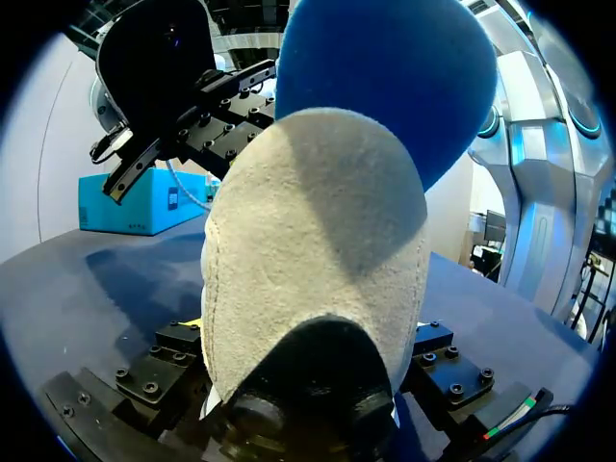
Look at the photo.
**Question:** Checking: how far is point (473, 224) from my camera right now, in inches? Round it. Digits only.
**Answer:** 83

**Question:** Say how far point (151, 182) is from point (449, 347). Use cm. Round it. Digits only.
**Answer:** 48

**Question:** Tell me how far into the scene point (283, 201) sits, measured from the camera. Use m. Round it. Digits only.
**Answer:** 0.06

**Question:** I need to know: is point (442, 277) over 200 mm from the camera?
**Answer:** Yes.

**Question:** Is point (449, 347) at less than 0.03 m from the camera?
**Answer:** No.

